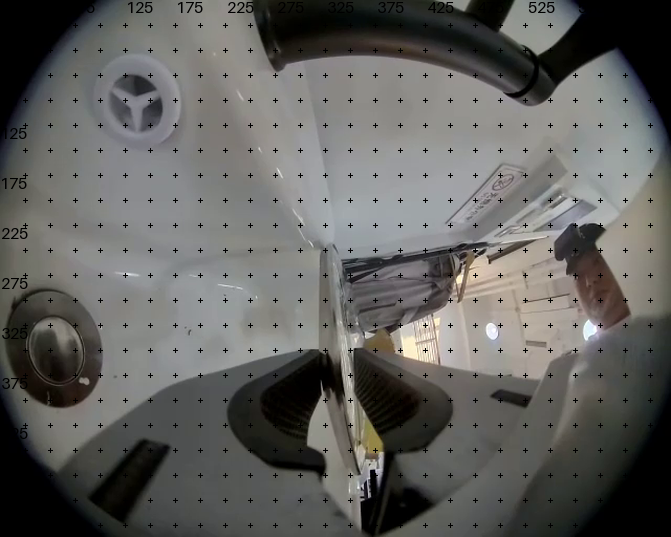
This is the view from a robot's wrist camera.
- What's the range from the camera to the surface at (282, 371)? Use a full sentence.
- From the viewpoint of this photo, the surface at (282, 371) is 2.8 inches away.
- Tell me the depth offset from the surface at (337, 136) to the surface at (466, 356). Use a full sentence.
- The additional distance from the camera to the surface at (466, 356), beyond the surface at (337, 136), is 143.6 inches.
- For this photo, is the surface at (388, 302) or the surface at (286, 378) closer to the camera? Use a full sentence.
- Of the two, the surface at (388, 302) and the surface at (286, 378), the one nearest the camera is the surface at (286, 378).
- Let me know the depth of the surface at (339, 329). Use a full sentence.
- The distance from the camera to the surface at (339, 329) is 4.3 inches.
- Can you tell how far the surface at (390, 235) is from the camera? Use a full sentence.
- In this image, the depth of the surface at (390, 235) is roughly 17.5 inches.
